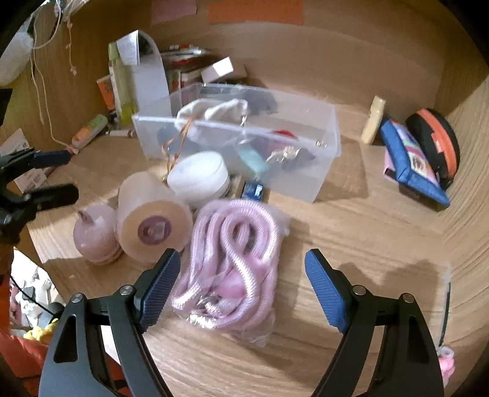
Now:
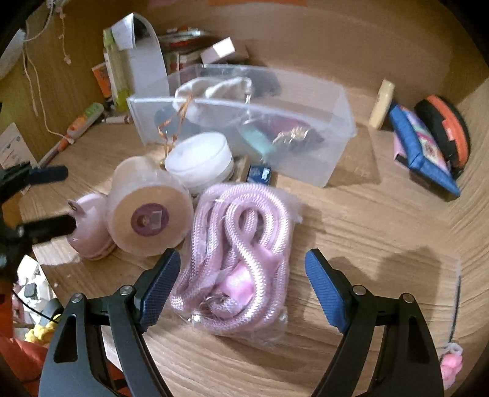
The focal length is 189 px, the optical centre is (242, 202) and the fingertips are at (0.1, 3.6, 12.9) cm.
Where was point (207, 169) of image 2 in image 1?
[205, 186]
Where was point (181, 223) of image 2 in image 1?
[181, 234]
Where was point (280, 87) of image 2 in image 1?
[276, 105]
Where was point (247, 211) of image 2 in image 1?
[240, 225]
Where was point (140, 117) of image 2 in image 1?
[144, 134]
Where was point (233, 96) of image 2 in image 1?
[230, 116]
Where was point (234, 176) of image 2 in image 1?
[229, 192]
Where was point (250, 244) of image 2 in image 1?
[242, 253]
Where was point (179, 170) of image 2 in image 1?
[180, 187]
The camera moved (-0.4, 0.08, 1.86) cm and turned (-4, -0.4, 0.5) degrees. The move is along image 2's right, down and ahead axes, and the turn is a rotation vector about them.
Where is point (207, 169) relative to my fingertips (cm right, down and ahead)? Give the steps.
In image 1: (205, 186)
Lens distortion: small
With the camera's turn undone = (205, 186) rotated by (4, 0.4, -0.5) degrees = (206, 173)
Shift in y = 173 − 169 = 4 px, too small to triangulate
Estimated depth ≈ 15.6 cm
Right of the camera ≈ -3.0 cm
Down from the camera ≈ -2.9 cm
Offset = (right, down, depth) − fingertips = (-3.0, -2.9, 15.6) − (0.1, 3.6, 12.9) = (-3.1, -6.5, 2.7) cm
Would the fingertips close on that exact spot? no
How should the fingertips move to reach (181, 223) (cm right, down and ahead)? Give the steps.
In image 1: (181, 234)
Lens distortion: small
With the camera's turn undone = (181, 234) rotated by (4, 0.4, -0.5) degrees = (183, 221)
Shift in x = 183 − 181 = 2 px, too small to triangulate
Estimated depth ≈ 13.9 cm
Right of the camera ≈ -4.7 cm
Down from the camera ≈ 1.6 cm
Offset = (right, down, depth) − fingertips = (-4.7, 1.6, 13.9) − (0.1, 3.6, 12.9) = (-4.8, -2.0, 1.0) cm
Would the fingertips close on that exact spot? maybe
